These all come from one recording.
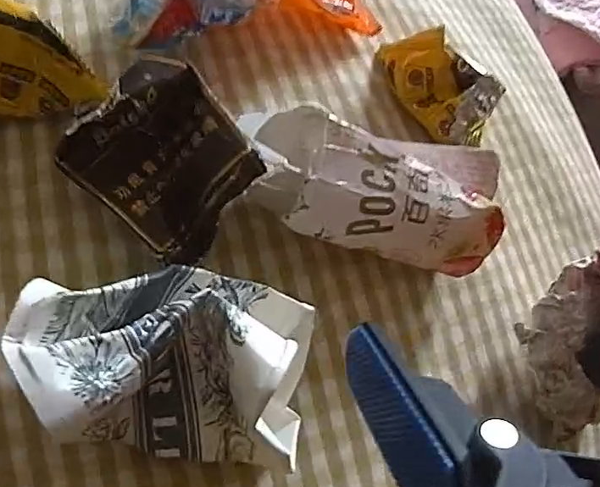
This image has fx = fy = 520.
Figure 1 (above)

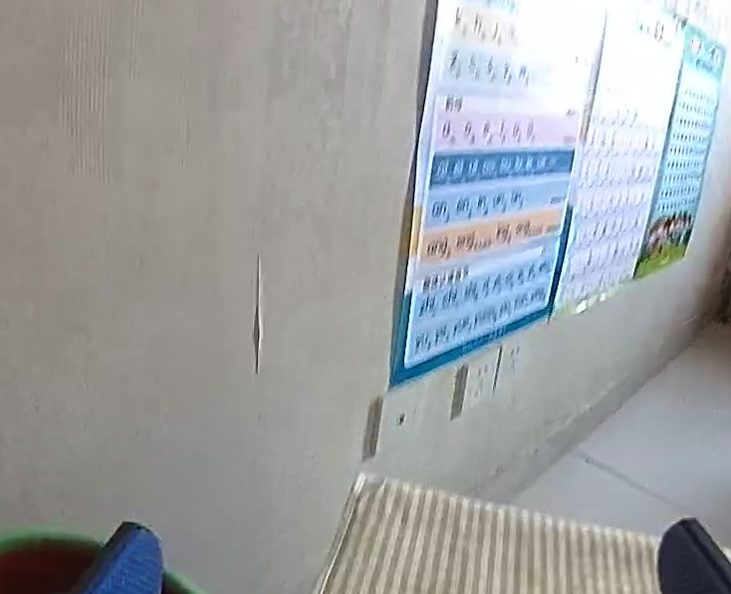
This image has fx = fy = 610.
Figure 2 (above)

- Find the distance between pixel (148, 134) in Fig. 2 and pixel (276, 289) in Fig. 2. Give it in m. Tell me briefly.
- approx 0.198 metres
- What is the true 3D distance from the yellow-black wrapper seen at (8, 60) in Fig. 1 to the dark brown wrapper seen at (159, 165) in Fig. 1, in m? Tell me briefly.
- 0.062 metres
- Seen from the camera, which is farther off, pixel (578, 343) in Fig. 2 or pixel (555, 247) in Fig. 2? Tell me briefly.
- Pixel (578, 343) in Fig. 2, I'd say.
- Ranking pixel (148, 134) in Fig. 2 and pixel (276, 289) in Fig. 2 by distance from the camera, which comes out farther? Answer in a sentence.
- I think pixel (276, 289) in Fig. 2.
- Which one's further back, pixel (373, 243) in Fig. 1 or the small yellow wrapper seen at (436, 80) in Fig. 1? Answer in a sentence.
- The small yellow wrapper seen at (436, 80) in Fig. 1 sits farther back.
